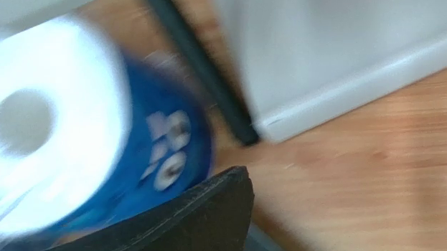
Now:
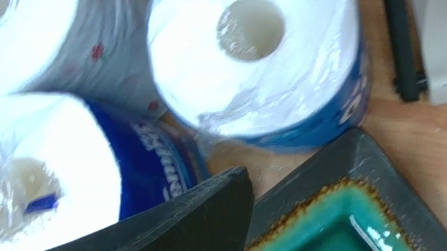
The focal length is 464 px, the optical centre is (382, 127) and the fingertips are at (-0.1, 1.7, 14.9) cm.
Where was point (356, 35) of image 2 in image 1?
[128, 98]
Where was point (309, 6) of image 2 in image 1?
[75, 84]
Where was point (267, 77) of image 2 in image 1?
[46, 165]
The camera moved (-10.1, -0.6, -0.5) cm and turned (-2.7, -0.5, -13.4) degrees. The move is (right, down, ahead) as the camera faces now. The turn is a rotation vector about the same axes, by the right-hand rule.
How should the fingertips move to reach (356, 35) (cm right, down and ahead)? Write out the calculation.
In image 1: (128, 98)
Lens distortion: small
Without the rotation = (128, 98) rotated by (2.7, 0.5, 13.4) degrees = (148, 18)
Shift in x = 148 - 356 = -208 px
Pixels from centre = 148 - 382 = -234 px
Depth = (focal length * move right - pixels from centre * move ahead) / shift = (464 * (-10.1) - (-234) * (-0.5)) / (-208) = (-4686.4 - 117) / (-208) = -4803.4 / (-208) = 23.1 cm
Right of the camera = (x - centre x) * depth / focal length = (356 - 382) * 23.1 / 464 = -1.3 cm
Down from the camera = (y - centre y) * depth / focal length = (35 - 127) * 23.1 / 464 = -4.6 cm
Offset = (right, down, depth) - fingertips = (-1.3, -4.6, 23.1) - (-0.1, 1.7, 14.9) = (-1.2, -6.3, 8.2) cm
If I closed now, would that point be between the fingertips? no
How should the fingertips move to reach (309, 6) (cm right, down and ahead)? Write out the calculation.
In image 1: (75, 84)
Lens distortion: small
Without the rotation = (75, 84) rotated by (2.7, 0.5, 13.4) degrees = (99, -8)
Shift in x = 99 - 309 = -210 px
Pixels from centre = 99 - 382 = -283 px
Depth = (focal length * move right - pixels from centre * move ahead) / shift = (464 * (-10.1) - (-283) * (-0.5)) / (-210) = (-4686.4 - 141.5) / (-210) = -4827.9 / (-210) = 23.0 cm
Right of the camera = (x - centre x) * depth / focal length = (309 - 382) * 23.0 / 464 = -3.6 cm
Down from the camera = (y - centre y) * depth / focal length = (6 - 127) * 23.0 / 464 = -6.0 cm
Offset = (right, down, depth) - fingertips = (-3.6, -6.0, 23.0) - (-0.1, 1.7, 14.9) = (-3.5, -7.7, 8.1) cm
If I closed now, would that point be between the fingertips? no
